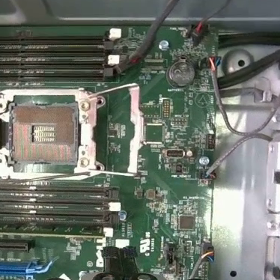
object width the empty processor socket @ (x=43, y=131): 5.7 cm
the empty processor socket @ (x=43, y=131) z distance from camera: 24.8 cm
